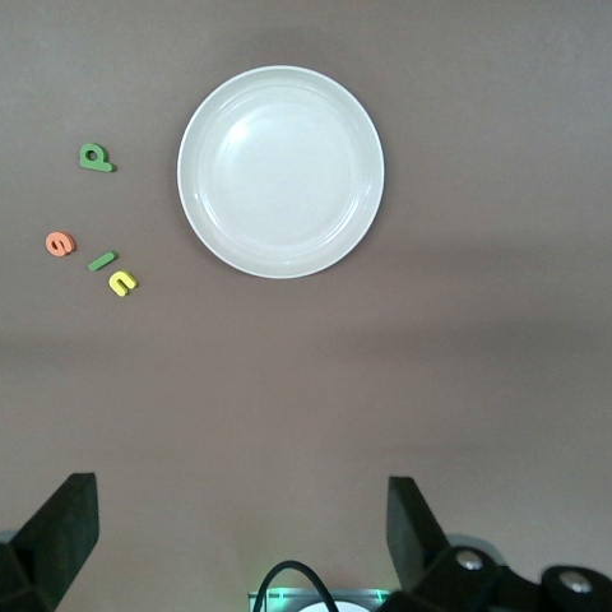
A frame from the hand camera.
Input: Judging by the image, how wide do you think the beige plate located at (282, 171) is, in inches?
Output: 7.8 in
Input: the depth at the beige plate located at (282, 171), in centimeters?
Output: 48.9 cm
